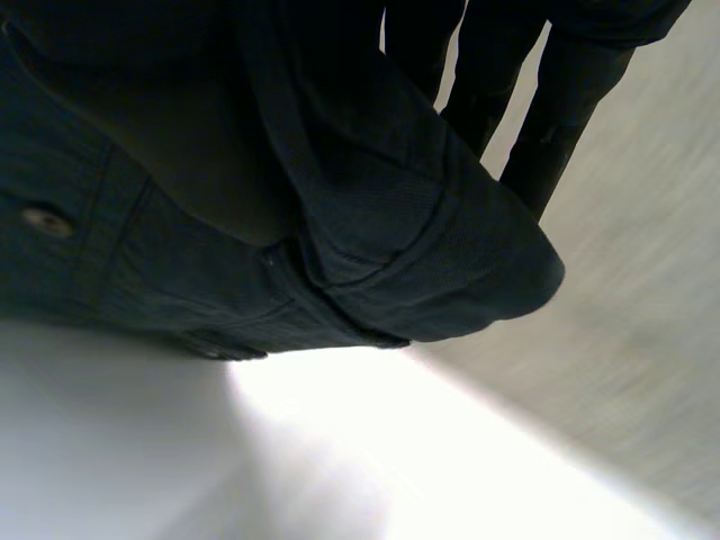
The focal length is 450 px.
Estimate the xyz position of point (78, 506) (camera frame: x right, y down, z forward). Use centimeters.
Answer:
(-13.6, 11.8, 21.4)

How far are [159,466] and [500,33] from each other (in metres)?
0.272

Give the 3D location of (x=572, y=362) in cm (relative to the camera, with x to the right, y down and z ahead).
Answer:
(24.7, 11.1, 50.5)

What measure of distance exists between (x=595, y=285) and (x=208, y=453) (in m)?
0.414

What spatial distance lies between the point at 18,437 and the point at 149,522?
0.264 feet

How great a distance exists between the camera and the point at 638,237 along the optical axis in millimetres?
450

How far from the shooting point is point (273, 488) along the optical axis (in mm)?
285

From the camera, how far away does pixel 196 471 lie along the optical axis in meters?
0.264

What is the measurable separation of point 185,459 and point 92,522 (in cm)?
6.1

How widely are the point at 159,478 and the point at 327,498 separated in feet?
0.374

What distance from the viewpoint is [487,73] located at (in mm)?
122

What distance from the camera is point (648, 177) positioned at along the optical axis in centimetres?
43.4

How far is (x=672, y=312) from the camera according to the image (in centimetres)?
45.6

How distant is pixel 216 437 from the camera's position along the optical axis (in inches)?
11.68

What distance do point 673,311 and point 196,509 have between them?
0.476 meters

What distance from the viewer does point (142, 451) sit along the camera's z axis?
0.256 m

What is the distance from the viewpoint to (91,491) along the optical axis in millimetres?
223

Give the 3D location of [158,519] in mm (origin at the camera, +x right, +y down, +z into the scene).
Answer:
(-102, 131, 227)
